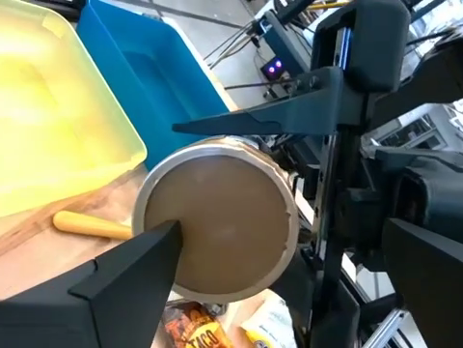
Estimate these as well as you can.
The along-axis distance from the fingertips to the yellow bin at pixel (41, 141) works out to 0.206 m.
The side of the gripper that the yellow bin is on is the left.
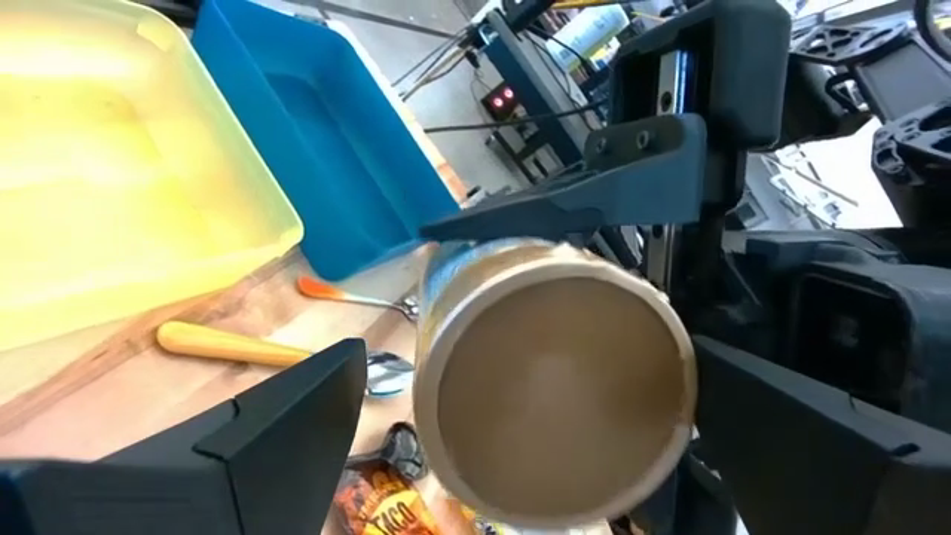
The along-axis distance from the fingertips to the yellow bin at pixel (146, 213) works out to 0.208 m.
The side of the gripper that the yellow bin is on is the left.
